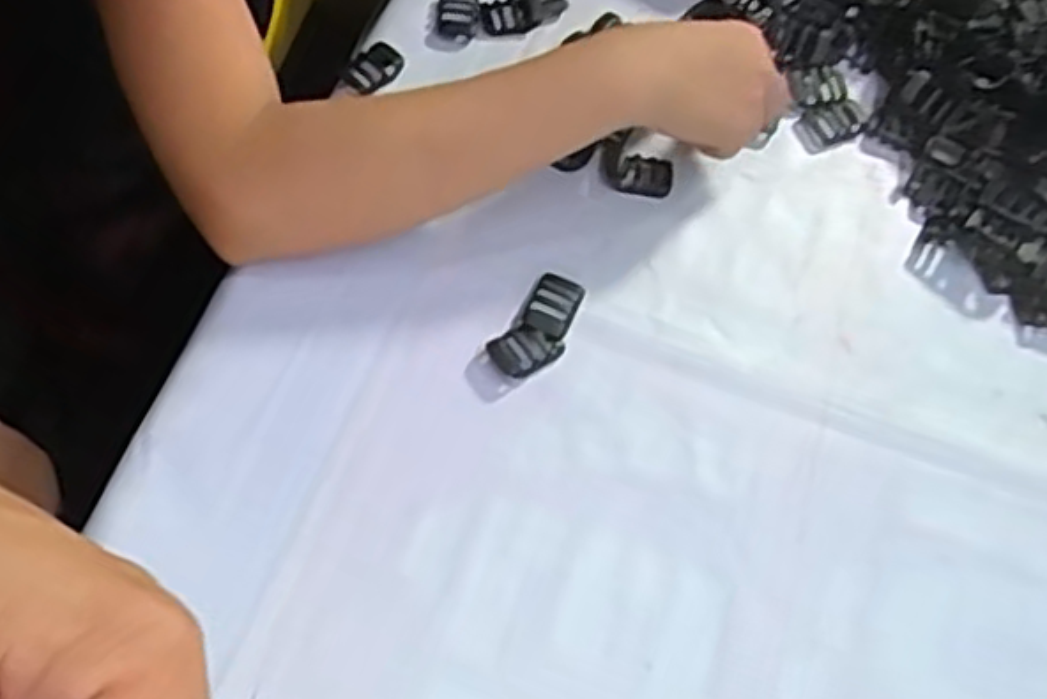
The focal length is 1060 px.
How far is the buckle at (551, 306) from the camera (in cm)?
55.5
